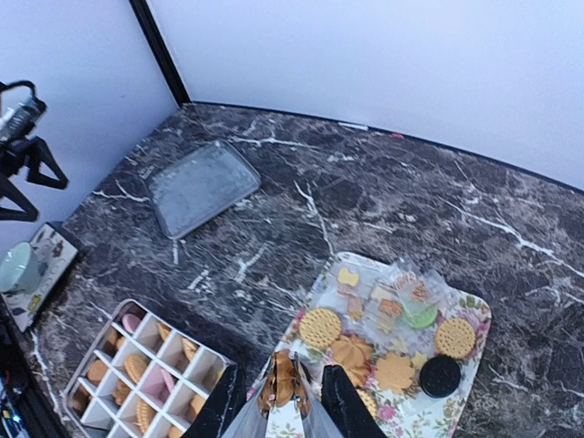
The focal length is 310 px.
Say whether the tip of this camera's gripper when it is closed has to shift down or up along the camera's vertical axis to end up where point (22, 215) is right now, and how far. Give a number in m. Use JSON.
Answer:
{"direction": "up", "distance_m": 0.056}

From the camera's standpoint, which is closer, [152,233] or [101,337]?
[101,337]

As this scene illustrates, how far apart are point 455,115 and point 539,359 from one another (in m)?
0.395

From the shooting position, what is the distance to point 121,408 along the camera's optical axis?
0.277m

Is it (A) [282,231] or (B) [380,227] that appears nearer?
(B) [380,227]

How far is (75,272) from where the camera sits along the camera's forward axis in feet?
1.621

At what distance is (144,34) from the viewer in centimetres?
66.0

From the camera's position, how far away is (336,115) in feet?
1.995

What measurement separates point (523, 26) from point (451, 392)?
0.464 metres

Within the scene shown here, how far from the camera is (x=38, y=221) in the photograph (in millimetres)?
584

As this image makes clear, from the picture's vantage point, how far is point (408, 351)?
299mm

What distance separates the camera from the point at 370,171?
486 mm

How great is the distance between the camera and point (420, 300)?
0.320 meters

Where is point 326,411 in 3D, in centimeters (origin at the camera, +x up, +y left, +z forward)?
(-4.8, -1.1, 6.8)

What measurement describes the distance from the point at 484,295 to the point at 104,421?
1.631 ft

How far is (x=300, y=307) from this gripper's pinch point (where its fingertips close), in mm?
285

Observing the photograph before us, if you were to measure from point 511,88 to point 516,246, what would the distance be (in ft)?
0.775

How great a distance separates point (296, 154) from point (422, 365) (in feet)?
1.307

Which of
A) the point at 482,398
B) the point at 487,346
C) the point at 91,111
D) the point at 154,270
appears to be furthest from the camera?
the point at 91,111

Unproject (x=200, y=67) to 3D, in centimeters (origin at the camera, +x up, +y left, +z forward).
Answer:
(38.4, 20.9, 70.6)

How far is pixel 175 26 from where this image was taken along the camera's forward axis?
630 mm

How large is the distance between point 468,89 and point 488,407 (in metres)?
0.443

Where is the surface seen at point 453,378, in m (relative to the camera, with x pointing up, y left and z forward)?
(-0.163, -0.176, 0.261)

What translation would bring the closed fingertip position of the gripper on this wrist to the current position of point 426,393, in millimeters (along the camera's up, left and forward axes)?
(-127, -146, 170)

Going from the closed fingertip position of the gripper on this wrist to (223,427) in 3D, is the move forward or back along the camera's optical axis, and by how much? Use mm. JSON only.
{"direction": "back", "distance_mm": 36}

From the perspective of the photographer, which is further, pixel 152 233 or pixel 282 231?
pixel 152 233

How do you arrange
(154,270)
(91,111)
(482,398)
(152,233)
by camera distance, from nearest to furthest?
(482,398)
(154,270)
(152,233)
(91,111)
